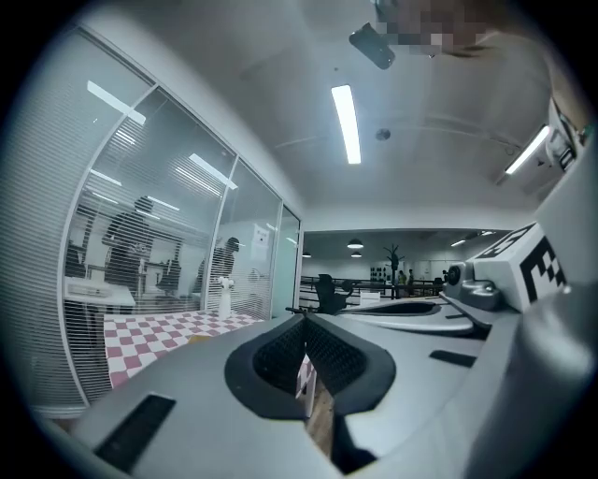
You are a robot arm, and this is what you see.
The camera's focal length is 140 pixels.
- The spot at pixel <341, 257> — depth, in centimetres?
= 467.9
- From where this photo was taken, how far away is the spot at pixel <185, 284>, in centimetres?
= 89.2
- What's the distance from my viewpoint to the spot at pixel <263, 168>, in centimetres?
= 179.3
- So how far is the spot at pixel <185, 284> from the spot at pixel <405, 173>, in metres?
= 3.809
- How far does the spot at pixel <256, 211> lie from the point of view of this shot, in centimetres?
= 171.4
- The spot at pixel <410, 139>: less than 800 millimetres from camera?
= nope
